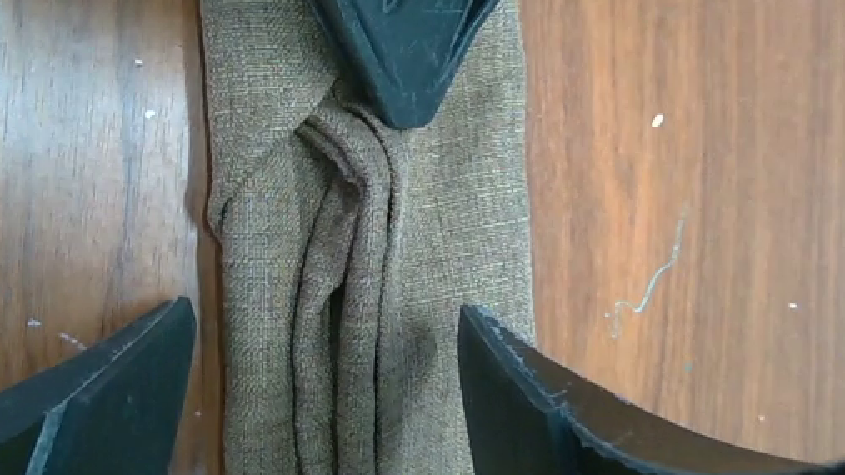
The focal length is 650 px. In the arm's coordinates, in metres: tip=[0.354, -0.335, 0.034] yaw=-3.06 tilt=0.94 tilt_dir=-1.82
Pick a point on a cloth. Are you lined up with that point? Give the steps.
Cloth: at (357, 227)
Spot straight below the gripper: (319, 318)
Gap right in the picture: about 0.007 m
Gap up in the picture: about 0.021 m
Picture right, in the arm's axes = (cos(yaw), sin(yaw)) = (cos(-3.06), sin(-3.06)) = (-0.997, -0.082)
Picture up, in the arm's axes = (-sin(yaw), cos(yaw)) = (0.082, -0.997)
Move = gap right * picture right + gap up * picture up = 0.007 * (-0.997, -0.082) + 0.021 * (0.082, -0.997) = (-0.005, -0.022) m
New position = tip + move = (0.354, -0.335) + (-0.005, -0.022) = (0.349, -0.357) m
Distance to move = sqrt((-0.005)^2 + (-0.022)^2) = 0.023 m
Lined up (within 0.02 m)? 0.023 >= 0.02, so no
